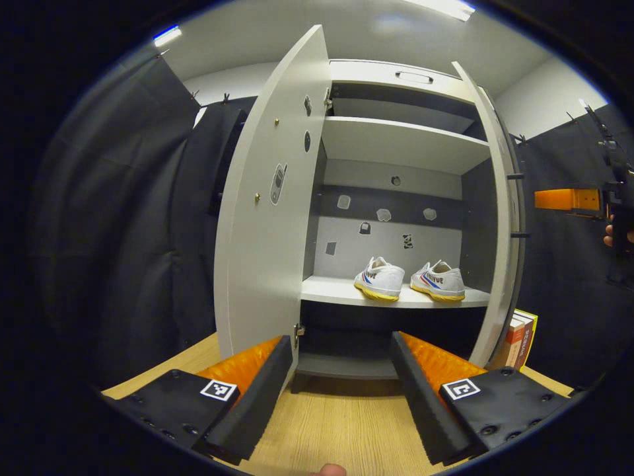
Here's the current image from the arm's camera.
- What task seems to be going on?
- Putting away or taking out shoes
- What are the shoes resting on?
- A white cabinet shelf
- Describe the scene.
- An open white and grey cabinet stands in front of the gripper, with a pair of white shoes with yellow soles on one of its shelves. Small stickers dot the cabinet's back panel and the inside of its left door. Dark curtains hang on both sides, and some books stand to the right of the cabinet.
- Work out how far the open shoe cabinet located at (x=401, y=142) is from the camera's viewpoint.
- The open shoe cabinet located at (x=401, y=142) sits 499 millimeters from the camera.
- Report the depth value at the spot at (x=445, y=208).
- The distance from the camera to the spot at (x=445, y=208) is 631 millimeters.
